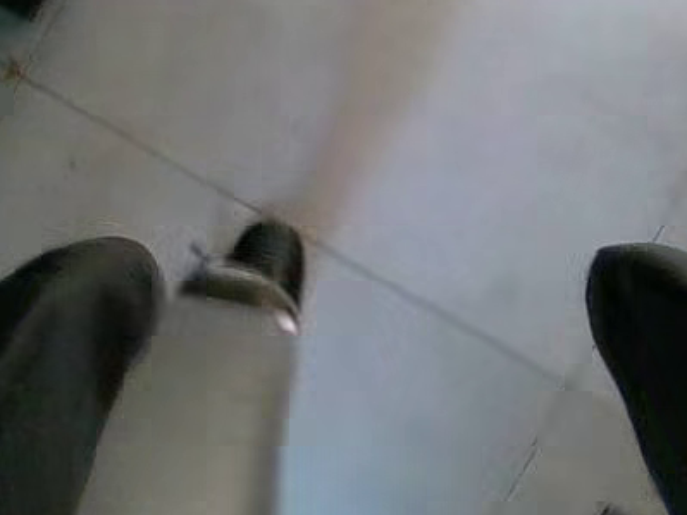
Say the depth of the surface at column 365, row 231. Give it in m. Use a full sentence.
From the viewpoint of this photo, the surface at column 365, row 231 is 0.627 metres away.
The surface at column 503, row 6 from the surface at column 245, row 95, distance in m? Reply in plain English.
Straight-line distance, the surface at column 503, row 6 to the surface at column 245, row 95: 0.244 metres.
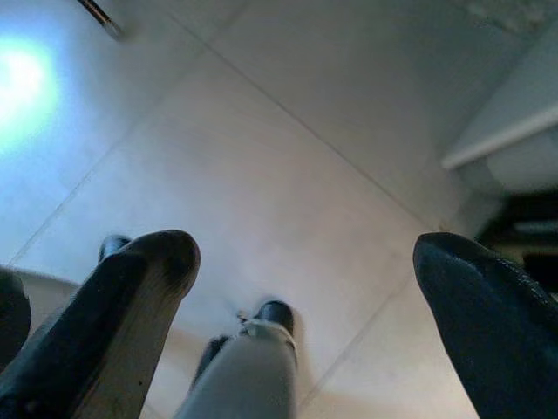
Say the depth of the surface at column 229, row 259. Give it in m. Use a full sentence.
From the viewpoint of this photo, the surface at column 229, row 259 is 0.653 metres away.
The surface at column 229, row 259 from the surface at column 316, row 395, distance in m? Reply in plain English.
Straight-line distance, the surface at column 229, row 259 to the surface at column 316, row 395: 0.291 metres.
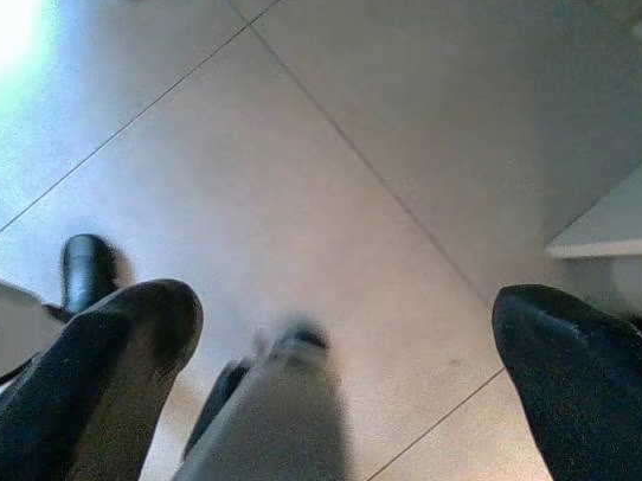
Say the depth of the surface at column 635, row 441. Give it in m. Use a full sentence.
From the viewpoint of this photo, the surface at column 635, row 441 is 0.063 metres away.
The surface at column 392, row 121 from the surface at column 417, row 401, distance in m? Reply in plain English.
Straight-line distance, the surface at column 392, row 121 to the surface at column 417, row 401: 0.378 metres.
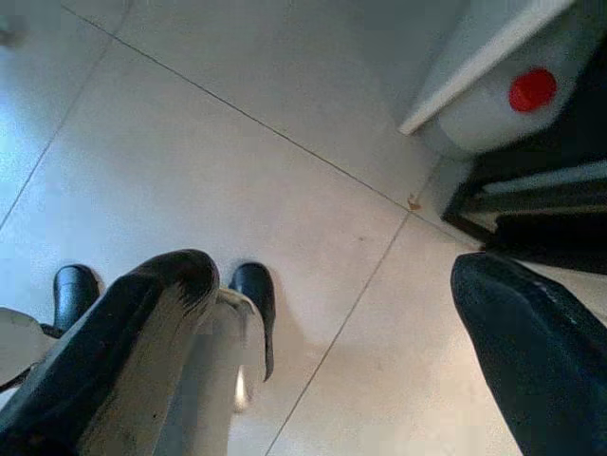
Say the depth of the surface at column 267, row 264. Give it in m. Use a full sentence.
From the viewpoint of this photo, the surface at column 267, row 264 is 0.641 metres away.
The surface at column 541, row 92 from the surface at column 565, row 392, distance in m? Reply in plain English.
Straight-line distance, the surface at column 541, row 92 to the surface at column 565, row 392: 0.454 metres.
